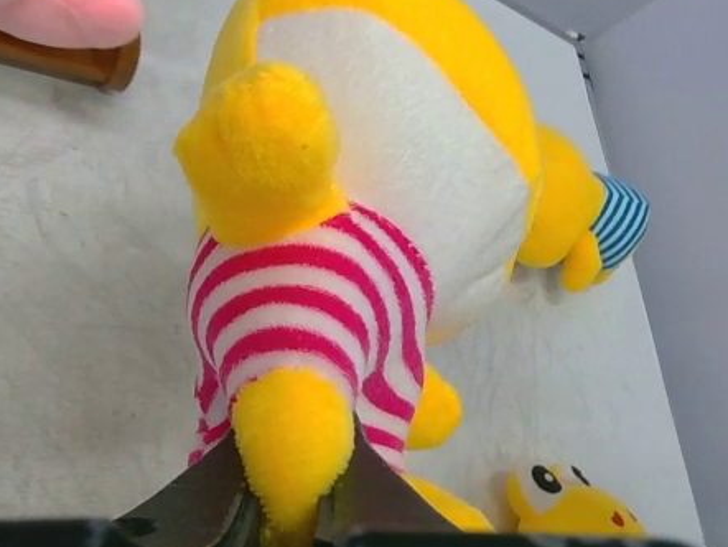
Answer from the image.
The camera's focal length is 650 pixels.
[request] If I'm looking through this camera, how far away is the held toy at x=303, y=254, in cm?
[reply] 12.1
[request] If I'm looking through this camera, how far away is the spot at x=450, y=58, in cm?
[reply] 15.7
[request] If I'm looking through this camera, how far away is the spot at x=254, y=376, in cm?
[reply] 10.5
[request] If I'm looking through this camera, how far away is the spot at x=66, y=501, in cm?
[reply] 27.5
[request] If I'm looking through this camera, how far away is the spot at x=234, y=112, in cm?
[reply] 10.9
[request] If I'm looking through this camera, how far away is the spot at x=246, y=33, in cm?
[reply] 14.9
